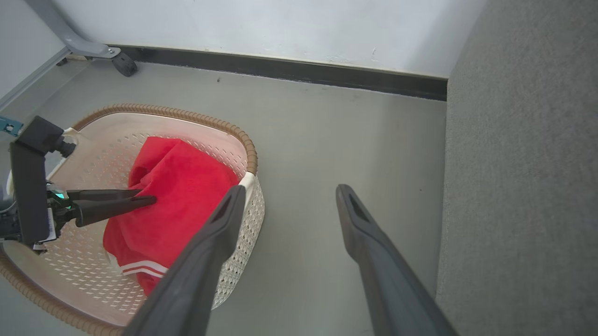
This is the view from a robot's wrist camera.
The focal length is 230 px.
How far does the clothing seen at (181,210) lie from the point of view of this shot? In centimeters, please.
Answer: About 28.4 centimeters.
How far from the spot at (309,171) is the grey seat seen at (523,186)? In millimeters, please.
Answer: About 300 millimeters.
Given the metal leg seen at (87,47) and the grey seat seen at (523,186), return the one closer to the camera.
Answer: The grey seat.
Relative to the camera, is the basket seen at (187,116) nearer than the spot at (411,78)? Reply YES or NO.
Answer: YES.
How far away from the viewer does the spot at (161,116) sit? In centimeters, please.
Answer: About 30.5 centimeters.
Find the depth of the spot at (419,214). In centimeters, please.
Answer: About 33.7 centimeters.
